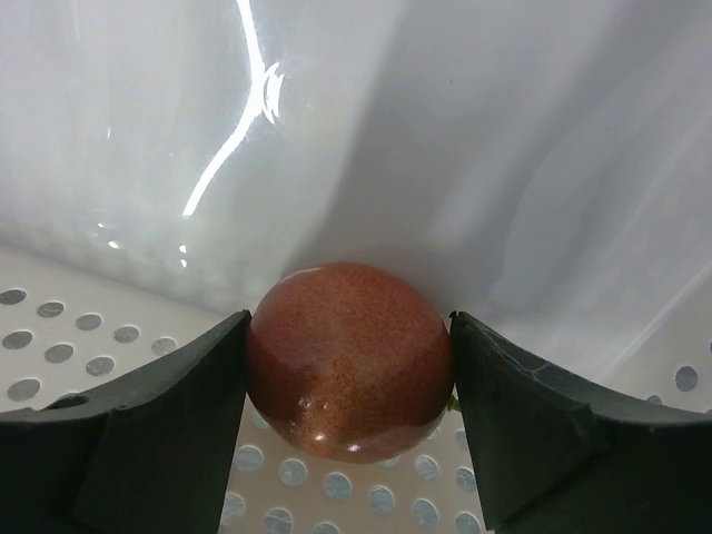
<question>With the surface at column 256, row 121 as zero, what's the depth of the surface at column 460, row 285 in millimetres? Just the number.</question>
<answer>21</answer>
<question>With the brown fruit @ column 347, row 362 as zero, what's the depth of the perforated white basket @ column 67, row 335 in millimetres? Just the number.</question>
<answer>40</answer>
<question>With the surface at column 179, row 473 as zero, what's the depth of the surface at column 320, row 425 in millimetres? Just the number.</question>
<answer>29</answer>
<question>how far away is the perforated white basket @ column 67, row 335 from the surface at column 179, row 473
In millimetres, please. Just the number.</question>
<answer>100</answer>
